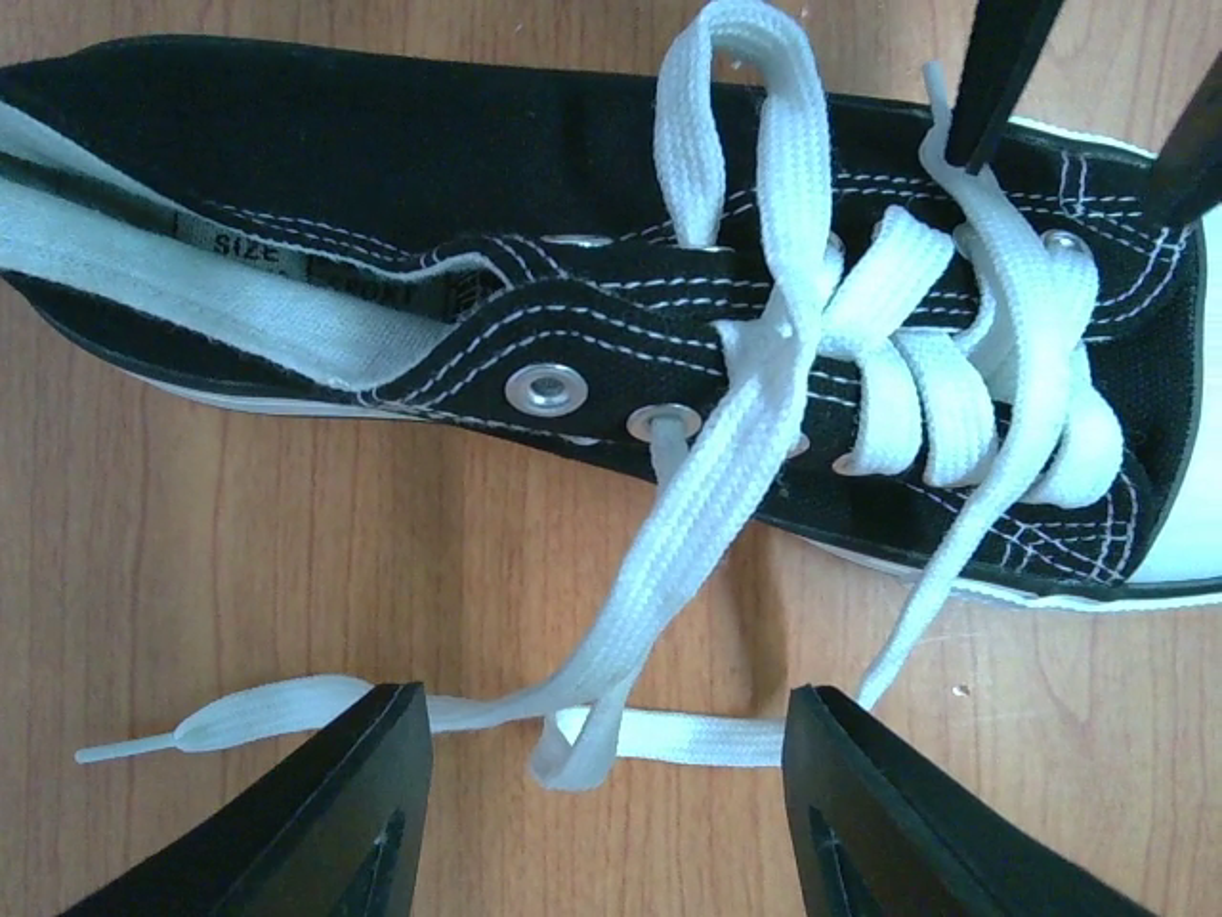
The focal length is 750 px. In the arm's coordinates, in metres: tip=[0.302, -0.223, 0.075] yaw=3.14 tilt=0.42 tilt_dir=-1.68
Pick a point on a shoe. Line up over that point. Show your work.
Shoe: at (909, 362)
Spot straight below the gripper: (605, 700)
Gap right in the image ≈ 0.043 m
Gap up in the image ≈ 0.048 m
Image right, in the arm's axes = (cos(yaw), sin(yaw)) = (cos(3.14), sin(3.14)) = (-1.000, 0.002)
Image up, in the arm's axes = (-sin(yaw), cos(yaw)) = (-0.002, -1.000)
Move = gap right × image right + gap up × image up = 0.043 × (-1.000, 0.002) + 0.048 × (-0.002, -1.000) = (-0.043, -0.048) m
New position = tip + move = (0.302, -0.223) + (-0.043, -0.048) = (0.259, -0.271) m
Distance to move = √((-0.043)² + (-0.048)²) = 0.064 m
Lined up already (within 0.02 m)? 0.064 ≥ 0.02, so no
